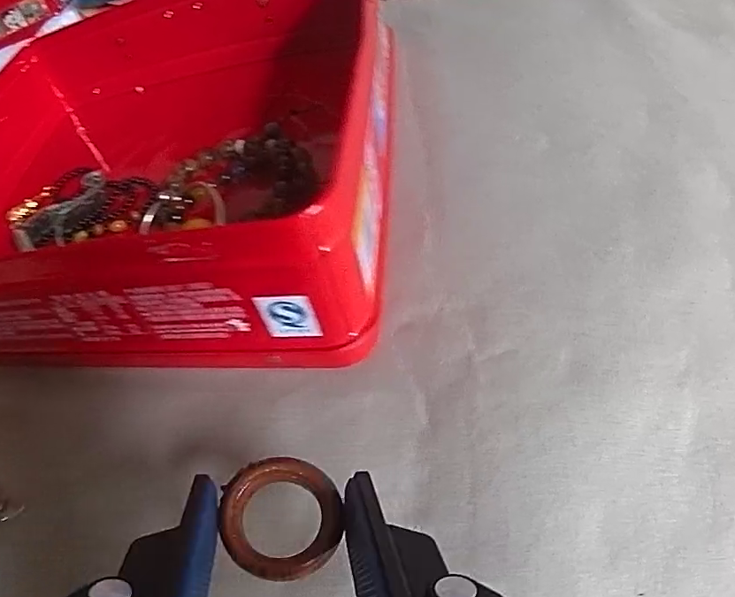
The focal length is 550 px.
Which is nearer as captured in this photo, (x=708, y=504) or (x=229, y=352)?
(x=708, y=504)

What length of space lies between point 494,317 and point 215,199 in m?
0.125

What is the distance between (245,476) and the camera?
11.4 cm

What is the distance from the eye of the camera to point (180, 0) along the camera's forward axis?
28.8 centimetres

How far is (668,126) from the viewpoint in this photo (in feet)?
0.750

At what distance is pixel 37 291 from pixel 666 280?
0.219 metres

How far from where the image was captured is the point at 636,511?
0.442 feet

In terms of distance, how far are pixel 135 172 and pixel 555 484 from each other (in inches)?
10.03

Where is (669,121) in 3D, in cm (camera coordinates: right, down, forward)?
(15.2, -8.9, 23.0)

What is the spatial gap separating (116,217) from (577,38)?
0.280m

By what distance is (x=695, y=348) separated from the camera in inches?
6.35

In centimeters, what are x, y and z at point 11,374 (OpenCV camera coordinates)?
(-15.6, 3.1, 20.1)

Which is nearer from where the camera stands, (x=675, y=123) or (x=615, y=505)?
(x=615, y=505)

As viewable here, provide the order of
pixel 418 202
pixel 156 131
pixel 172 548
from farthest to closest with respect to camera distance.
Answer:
pixel 156 131 > pixel 418 202 > pixel 172 548

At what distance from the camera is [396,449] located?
158 millimetres

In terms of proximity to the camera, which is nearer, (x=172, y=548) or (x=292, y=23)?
(x=172, y=548)

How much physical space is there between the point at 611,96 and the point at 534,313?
14.6cm

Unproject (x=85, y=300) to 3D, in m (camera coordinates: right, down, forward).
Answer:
(-0.090, -0.001, 0.158)

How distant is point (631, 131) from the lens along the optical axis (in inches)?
9.00

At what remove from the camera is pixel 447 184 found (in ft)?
0.731

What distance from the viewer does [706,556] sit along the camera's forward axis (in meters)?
0.122

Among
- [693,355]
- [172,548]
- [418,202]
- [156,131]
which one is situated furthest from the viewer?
[156,131]

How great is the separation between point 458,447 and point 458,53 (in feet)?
0.746
